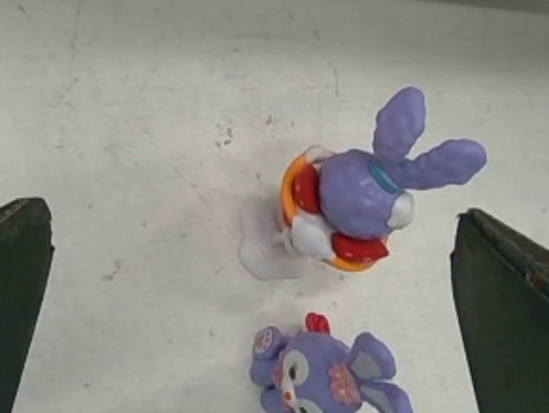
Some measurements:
Straight-line distance, the surface at (21, 102) to the surface at (497, 334): twenty-two centimetres.
Straight-line distance, the surface at (382, 83) to the surface at (461, 379): fifteen centimetres.
Straight-line distance, the surface at (61, 59) to the surface at (332, 361): sixteen centimetres.
In this image, the surface at (382, 83) is behind the surface at (497, 334) by roughly twenty-six centimetres.
The distance between the lens and the surface at (61, 59) is thirty centimetres.
In this image, the depth of the surface at (21, 102) is roughly twenty-nine centimetres.
Along the camera's viewing axis, the surface at (461, 379) is thirty-six centimetres out.
In camera coordinates, the surface at (332, 361) has a depth of twenty-seven centimetres.
